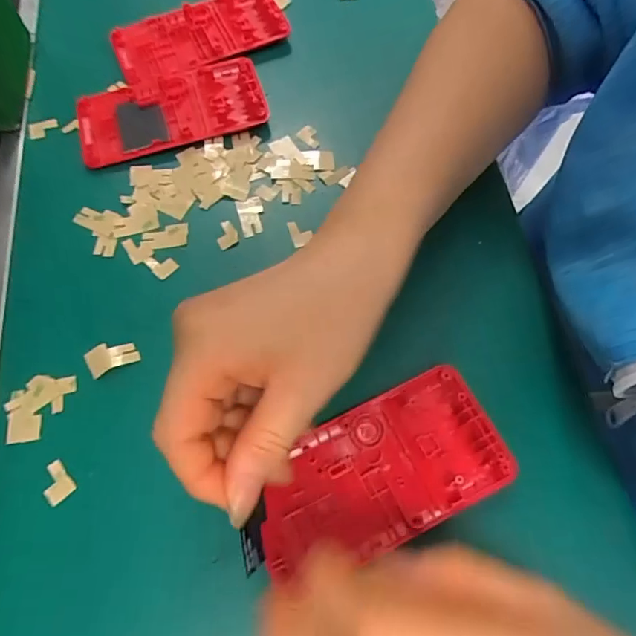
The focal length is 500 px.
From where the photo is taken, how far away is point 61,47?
526 mm

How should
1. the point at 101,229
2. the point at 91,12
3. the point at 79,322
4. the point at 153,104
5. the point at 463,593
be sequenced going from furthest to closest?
the point at 91,12
the point at 153,104
the point at 101,229
the point at 79,322
the point at 463,593

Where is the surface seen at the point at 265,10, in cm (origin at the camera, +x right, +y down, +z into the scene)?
(-3.9, -22.4, 36.2)

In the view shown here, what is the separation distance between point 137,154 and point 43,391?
15.9 cm

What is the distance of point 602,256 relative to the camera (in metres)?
0.234

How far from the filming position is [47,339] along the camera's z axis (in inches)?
10.40

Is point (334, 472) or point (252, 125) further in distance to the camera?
point (252, 125)

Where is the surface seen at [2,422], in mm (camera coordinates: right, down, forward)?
(-160, 53, 246)

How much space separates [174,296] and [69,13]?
412 mm

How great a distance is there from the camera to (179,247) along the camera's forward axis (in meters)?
0.293

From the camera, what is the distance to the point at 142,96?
1.087ft

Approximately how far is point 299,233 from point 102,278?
11.8cm

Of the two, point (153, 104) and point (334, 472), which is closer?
point (334, 472)

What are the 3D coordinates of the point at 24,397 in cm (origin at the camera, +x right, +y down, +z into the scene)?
(-15.2, 4.1, 25.2)

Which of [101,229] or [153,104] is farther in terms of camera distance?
[153,104]

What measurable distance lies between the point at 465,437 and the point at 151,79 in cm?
30.4

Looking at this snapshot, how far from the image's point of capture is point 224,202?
306 millimetres

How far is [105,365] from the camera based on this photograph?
0.851 ft

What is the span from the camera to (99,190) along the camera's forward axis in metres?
0.309

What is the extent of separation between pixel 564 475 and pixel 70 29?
23.71 inches

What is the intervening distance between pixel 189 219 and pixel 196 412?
16.2 cm

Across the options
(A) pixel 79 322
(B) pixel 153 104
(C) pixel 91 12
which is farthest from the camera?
(C) pixel 91 12

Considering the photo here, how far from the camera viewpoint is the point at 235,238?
297 mm
